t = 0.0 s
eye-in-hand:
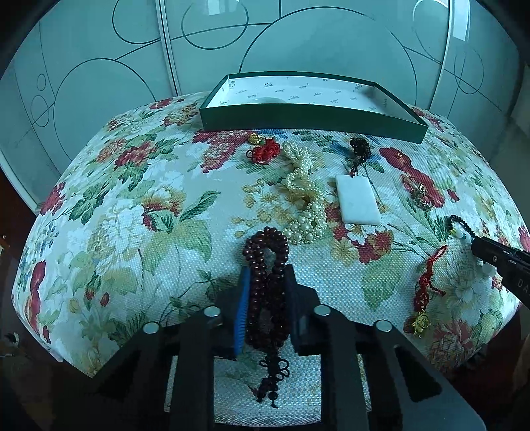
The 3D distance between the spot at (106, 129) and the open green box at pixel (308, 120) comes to 43.7 centimeters.
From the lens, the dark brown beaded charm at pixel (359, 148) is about 19.9 centimeters away.
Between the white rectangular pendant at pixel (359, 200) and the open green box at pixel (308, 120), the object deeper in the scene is the open green box.
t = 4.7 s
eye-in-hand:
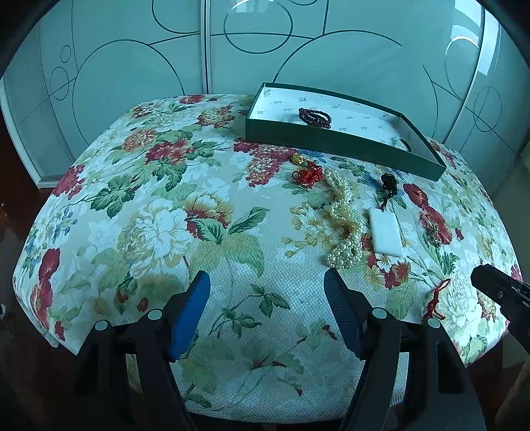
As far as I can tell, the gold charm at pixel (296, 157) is 23.8 centimeters from the camera.
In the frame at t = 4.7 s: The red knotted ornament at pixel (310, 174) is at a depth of 21.1 centimeters.
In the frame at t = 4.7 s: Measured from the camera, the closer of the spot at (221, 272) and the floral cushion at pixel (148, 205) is the spot at (221, 272).
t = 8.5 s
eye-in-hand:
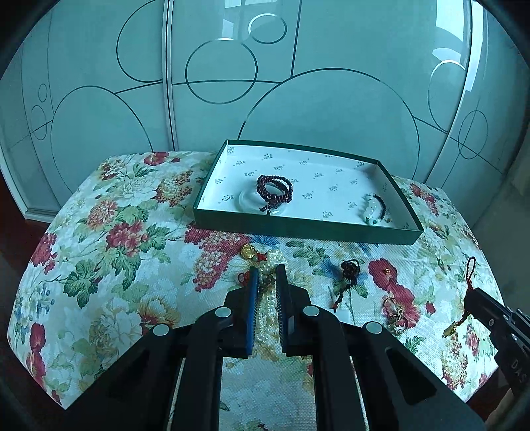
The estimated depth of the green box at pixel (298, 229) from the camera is 24.6 centimeters.
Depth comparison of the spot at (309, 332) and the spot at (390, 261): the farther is the spot at (390, 261).
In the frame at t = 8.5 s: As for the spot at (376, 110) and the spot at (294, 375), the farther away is the spot at (376, 110).
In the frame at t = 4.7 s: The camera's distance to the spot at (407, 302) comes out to 14.0 centimeters.
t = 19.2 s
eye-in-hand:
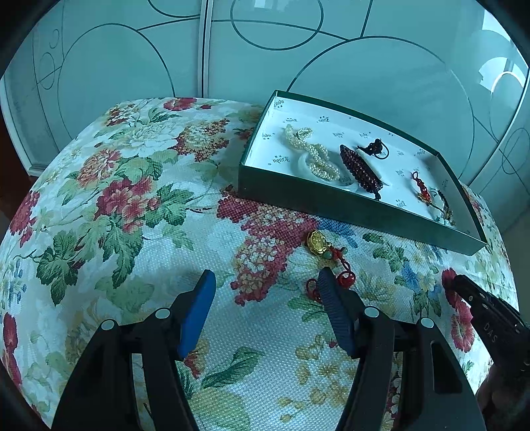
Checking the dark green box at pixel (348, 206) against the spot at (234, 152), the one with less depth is the dark green box at pixel (348, 206).
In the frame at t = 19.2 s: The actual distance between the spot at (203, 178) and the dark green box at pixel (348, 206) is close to 13.1 centimeters.
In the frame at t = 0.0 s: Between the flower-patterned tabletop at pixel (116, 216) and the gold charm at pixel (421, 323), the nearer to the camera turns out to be the gold charm.
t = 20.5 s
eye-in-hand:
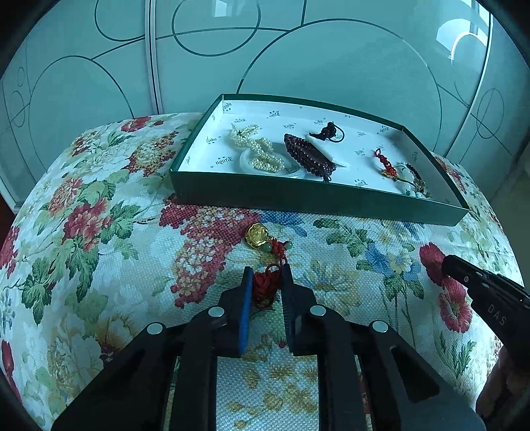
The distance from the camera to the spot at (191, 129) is 25.3 centimeters.
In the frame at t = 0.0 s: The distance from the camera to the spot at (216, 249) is 14.4 centimeters.
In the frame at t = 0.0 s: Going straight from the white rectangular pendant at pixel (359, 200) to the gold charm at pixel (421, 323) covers 11.3 centimeters.
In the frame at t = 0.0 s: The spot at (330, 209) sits 16.3 centimeters from the camera.
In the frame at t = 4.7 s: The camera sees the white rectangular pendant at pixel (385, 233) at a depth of 17.8 centimeters.
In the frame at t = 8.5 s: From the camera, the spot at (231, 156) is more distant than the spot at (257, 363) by 24.2 centimeters.
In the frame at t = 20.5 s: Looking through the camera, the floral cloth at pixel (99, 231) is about 13.6 centimeters away.
